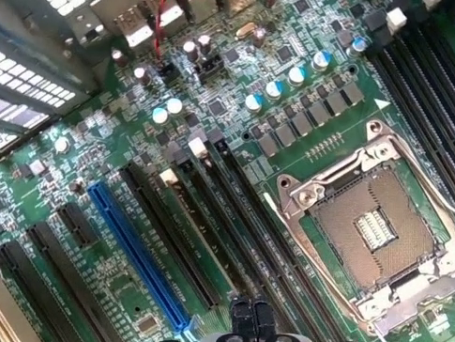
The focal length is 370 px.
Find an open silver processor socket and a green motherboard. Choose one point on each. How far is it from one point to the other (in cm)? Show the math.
Open silver processor socket: at (373, 225), depth ≈ 19.9 cm
Green motherboard: at (112, 288), depth ≈ 20.8 cm
Offset in the image plane ≈ 14.9 cm
Depth offset = 20.8 − 19.9 = 0.9 cm
Straight-line distance = √(offset in the image plane² + depth offset²) = √(14.9² + 0.9²) = 14.9 cm
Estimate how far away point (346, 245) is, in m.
0.199
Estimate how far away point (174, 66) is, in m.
0.186
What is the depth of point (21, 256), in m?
0.203
